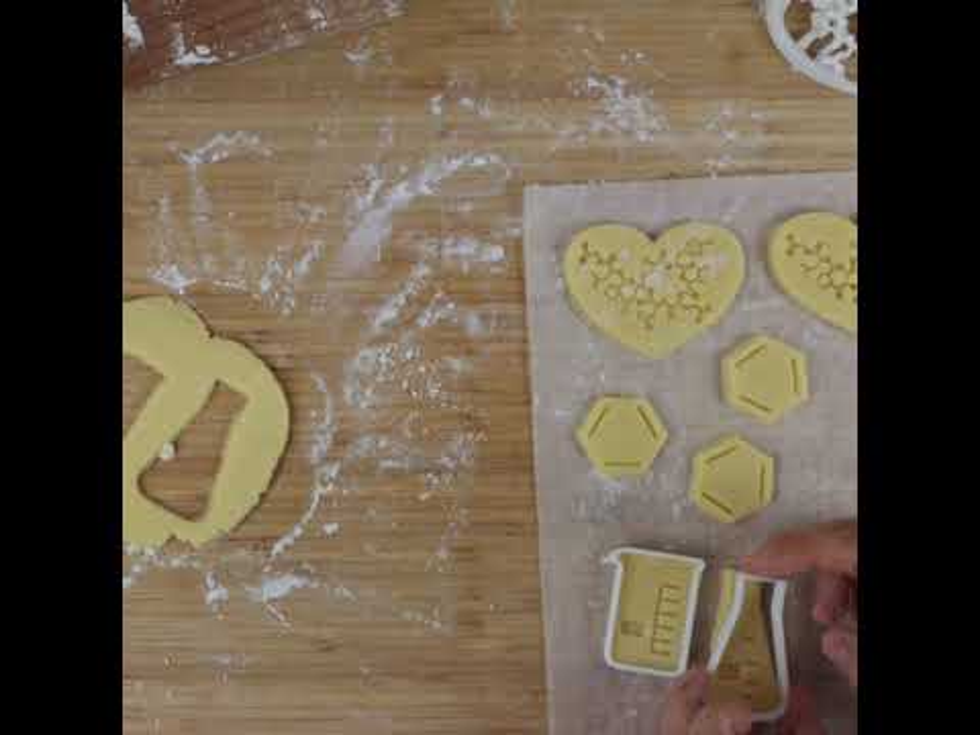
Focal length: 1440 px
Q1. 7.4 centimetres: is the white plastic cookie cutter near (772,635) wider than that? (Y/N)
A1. N

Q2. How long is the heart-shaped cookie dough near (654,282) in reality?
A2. That's around 9.0 centimetres.

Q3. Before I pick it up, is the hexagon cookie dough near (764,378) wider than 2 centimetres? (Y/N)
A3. Y

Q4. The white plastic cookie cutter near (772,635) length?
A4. 7.6 centimetres end to end.

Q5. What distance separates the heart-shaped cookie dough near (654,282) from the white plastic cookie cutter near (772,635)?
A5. About 19.0 centimetres, straight-line.

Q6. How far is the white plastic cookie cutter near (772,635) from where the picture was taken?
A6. That's 73.3 centimetres.

